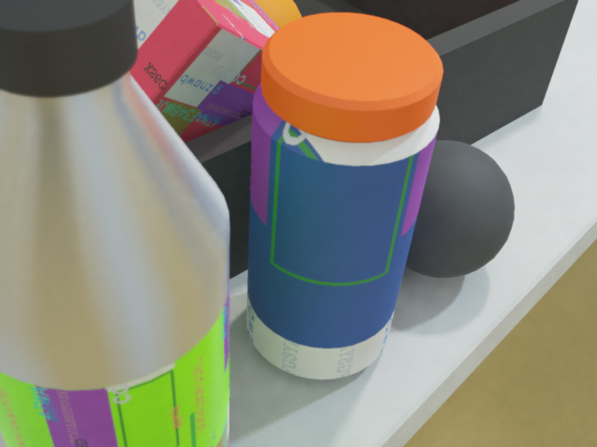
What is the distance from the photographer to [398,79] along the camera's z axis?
0.722 ft

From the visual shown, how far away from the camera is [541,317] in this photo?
4.837 ft

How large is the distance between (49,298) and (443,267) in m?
0.207

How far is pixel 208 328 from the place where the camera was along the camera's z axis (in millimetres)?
174

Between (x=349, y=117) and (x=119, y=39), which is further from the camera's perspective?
(x=349, y=117)

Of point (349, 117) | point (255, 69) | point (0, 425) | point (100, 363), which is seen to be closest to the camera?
point (100, 363)

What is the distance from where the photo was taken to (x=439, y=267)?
12.61 inches

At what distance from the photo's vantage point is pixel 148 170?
0.149 m

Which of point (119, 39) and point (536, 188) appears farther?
point (536, 188)

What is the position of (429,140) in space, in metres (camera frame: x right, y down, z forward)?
(0.041, -0.026, 0.232)

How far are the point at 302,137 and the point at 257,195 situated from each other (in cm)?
3.7

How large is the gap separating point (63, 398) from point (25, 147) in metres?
0.059

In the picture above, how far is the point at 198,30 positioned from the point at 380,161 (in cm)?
8.2

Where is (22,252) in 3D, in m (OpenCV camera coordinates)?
(-0.054, 0.006, 0.144)

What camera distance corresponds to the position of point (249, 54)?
0.278 m

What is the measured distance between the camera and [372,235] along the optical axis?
0.798ft

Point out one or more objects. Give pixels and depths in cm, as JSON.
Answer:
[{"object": "ball", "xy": [460, 212], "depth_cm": 30.6}]

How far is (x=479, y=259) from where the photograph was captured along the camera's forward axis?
12.55 inches
